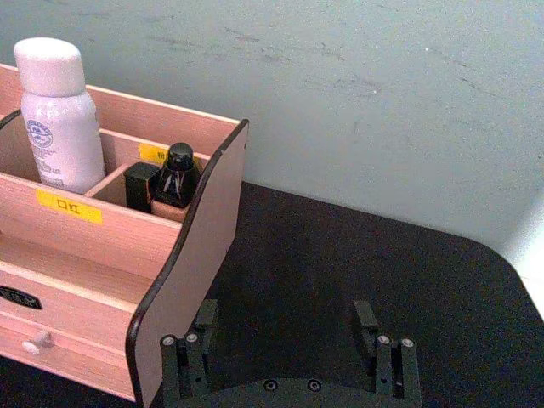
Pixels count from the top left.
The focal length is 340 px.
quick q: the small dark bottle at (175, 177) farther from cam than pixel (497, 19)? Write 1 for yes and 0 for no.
0
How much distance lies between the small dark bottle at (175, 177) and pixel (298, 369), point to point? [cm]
roughly 17.7 centimetres
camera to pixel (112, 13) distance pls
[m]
roughly 0.387 metres
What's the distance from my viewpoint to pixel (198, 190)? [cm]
roughly 21.8 centimetres
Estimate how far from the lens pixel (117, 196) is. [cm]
roughly 27.0 centimetres
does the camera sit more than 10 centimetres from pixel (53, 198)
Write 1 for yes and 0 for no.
1
